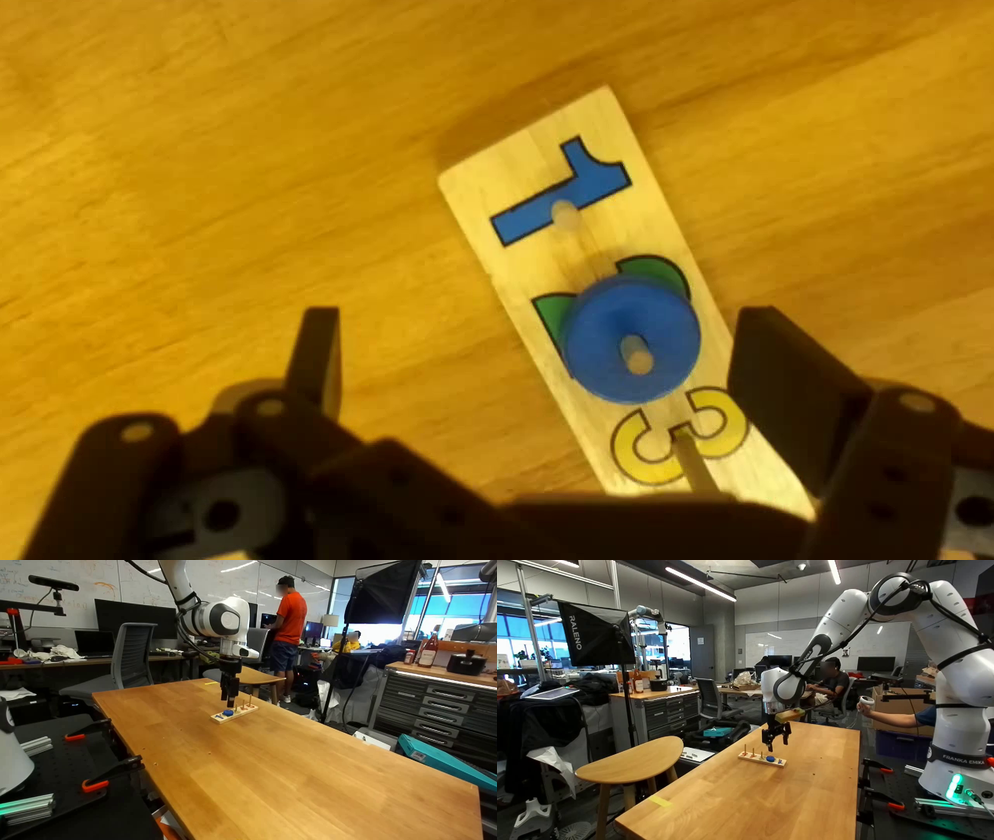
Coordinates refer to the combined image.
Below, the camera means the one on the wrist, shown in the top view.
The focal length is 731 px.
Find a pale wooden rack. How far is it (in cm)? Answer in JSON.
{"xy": [507, 181], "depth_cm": 21.4}
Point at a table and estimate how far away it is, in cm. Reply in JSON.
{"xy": [70, 89], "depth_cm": 22.3}
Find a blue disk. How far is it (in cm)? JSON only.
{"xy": [607, 348], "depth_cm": 21.4}
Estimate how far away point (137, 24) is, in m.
0.217
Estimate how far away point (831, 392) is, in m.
0.126
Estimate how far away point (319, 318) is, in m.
0.147
